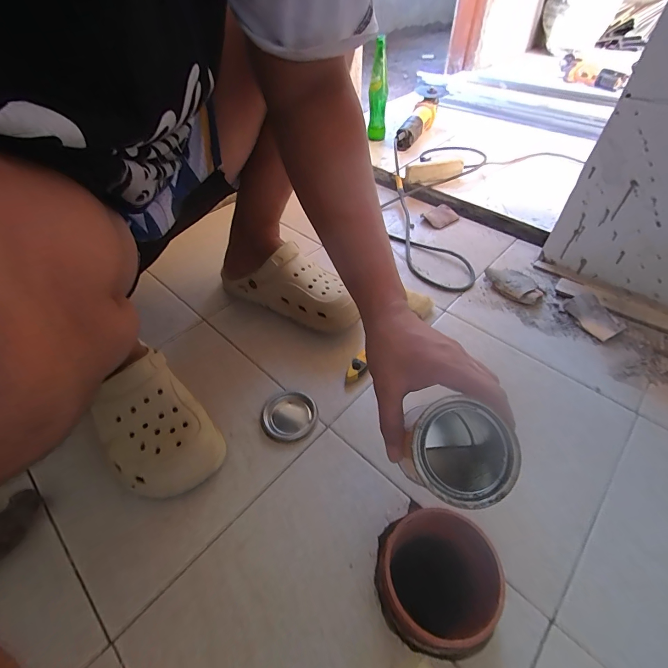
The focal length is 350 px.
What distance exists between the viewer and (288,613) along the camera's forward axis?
337 mm

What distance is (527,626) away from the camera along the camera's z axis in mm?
325

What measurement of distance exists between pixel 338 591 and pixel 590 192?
0.676m

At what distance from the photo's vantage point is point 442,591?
0.328m

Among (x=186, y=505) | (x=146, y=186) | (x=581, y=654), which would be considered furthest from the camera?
(x=186, y=505)

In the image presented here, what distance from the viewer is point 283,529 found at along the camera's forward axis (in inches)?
15.02

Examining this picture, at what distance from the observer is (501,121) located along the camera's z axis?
1.122 m

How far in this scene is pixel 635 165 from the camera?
50.9cm

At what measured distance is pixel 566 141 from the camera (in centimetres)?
101.9

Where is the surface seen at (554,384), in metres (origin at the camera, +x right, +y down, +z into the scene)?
(0.318, 0.073, 0.499)

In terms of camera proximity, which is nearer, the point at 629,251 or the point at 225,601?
the point at 225,601

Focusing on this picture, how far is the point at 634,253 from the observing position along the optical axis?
573 millimetres

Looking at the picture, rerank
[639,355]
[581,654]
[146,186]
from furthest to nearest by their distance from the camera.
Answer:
[639,355] → [581,654] → [146,186]

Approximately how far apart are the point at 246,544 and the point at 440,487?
23.4cm

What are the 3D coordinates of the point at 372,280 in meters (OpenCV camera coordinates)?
(0.038, -0.053, 0.342)

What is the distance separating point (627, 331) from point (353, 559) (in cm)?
54.4

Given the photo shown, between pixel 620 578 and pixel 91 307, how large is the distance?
50.6 cm

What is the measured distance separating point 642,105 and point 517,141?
733 millimetres

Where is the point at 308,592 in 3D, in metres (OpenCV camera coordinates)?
(-0.025, 0.258, 0.347)

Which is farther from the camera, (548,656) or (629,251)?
(629,251)

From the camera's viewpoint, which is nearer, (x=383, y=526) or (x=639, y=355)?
(x=383, y=526)

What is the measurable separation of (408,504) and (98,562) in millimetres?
339

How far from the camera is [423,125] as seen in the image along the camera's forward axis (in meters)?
1.013
